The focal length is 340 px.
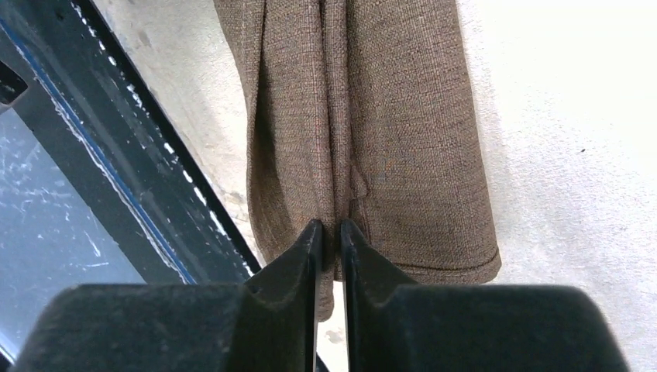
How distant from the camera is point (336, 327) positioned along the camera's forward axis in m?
0.234

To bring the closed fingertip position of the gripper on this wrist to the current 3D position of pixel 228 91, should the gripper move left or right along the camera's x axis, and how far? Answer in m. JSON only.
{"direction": "left", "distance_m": 0.055}

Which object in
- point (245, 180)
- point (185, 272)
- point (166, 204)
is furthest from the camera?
point (185, 272)

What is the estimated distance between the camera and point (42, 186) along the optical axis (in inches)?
10.61

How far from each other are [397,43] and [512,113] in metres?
0.055

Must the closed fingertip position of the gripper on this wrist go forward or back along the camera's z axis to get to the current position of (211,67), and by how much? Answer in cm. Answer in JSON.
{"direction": "forward", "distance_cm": 2.6}

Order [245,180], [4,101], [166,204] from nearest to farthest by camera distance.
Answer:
[4,101], [245,180], [166,204]

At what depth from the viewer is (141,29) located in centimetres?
18.0

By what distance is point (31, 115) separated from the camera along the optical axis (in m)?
0.234

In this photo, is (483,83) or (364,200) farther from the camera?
(364,200)

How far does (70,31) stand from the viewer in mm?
194

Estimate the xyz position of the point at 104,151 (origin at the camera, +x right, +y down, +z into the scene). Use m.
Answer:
(-0.157, -0.027, 0.228)

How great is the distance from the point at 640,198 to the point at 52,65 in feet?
1.054

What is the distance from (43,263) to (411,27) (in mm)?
401

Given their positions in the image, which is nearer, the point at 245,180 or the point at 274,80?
the point at 274,80

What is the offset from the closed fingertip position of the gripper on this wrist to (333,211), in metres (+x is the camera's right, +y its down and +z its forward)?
(0.001, -0.006, 0.002)

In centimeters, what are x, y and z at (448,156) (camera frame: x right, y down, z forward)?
(4.8, -1.5, 14.0)

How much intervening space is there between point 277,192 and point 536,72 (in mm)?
125

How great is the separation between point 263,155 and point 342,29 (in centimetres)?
7.0

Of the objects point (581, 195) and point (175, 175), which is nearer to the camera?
point (581, 195)

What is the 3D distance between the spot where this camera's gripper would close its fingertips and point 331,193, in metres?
0.014

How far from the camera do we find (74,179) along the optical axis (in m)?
0.251

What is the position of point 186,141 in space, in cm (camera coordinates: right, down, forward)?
(-9.1, -3.1, 20.5)

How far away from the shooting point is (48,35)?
200 mm

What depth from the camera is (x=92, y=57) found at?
0.648ft

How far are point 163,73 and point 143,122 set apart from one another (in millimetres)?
38

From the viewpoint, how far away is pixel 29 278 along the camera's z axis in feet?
1.172
